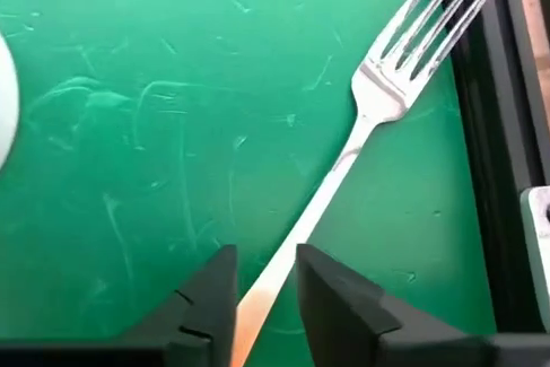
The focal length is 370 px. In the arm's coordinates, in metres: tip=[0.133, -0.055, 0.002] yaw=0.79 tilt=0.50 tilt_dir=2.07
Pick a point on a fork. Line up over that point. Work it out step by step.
Fork: at (391, 79)
Spot straight below the gripper: (260, 260)
Offset right in the image ≈ 0.055 m
Offset up in the image ≈ 0.073 m
Image right, in the arm's axes = (cos(yaw), sin(yaw)) = (cos(0.79), sin(0.79)) = (0.704, 0.710)
Image up, in the arm's axes = (-sin(yaw), cos(yaw)) = (-0.710, 0.704)
Move = offset right × image right + offset up × image up = 0.055 × (0.704, 0.710) + 0.073 × (-0.710, 0.704) = (-0.013, 0.090) m
New position = tip + move = (0.133, -0.055) + (-0.013, 0.090) = (0.120, 0.035) m
Distance to move = √((-0.013)² + 0.090²) = 0.091 m
Lined up before the move (within 0.02 m)? 0.091 ≥ 0.02, so no
